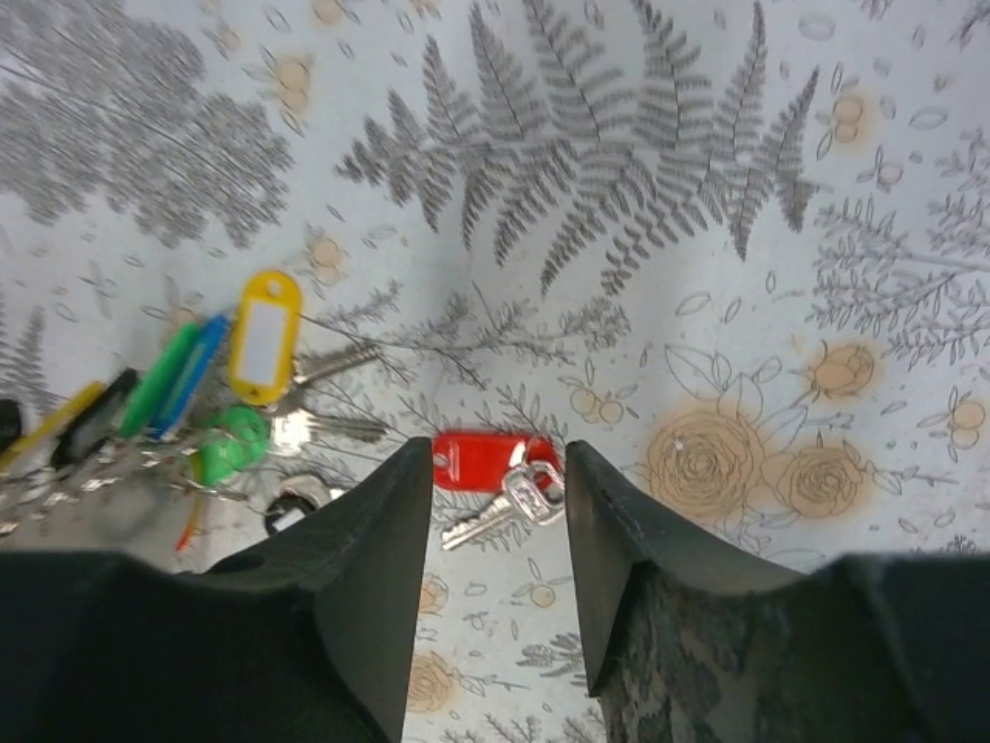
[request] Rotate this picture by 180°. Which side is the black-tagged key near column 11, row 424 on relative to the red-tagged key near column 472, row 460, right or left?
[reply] Right
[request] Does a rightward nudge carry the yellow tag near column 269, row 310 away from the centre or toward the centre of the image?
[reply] Toward the centre
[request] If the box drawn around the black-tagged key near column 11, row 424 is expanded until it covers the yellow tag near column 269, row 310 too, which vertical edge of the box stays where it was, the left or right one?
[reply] Left
